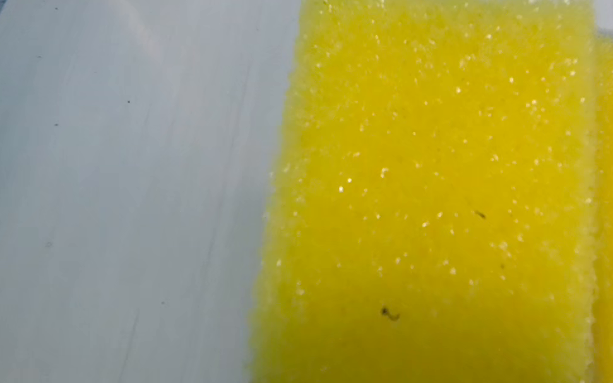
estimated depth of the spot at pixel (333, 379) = 0.084 m.
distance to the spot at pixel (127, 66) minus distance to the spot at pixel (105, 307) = 0.028 m.
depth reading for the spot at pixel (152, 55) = 0.175 m.
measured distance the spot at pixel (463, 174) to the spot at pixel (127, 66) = 0.140 m.
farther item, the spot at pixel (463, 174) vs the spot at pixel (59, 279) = The spot at pixel (59, 279).
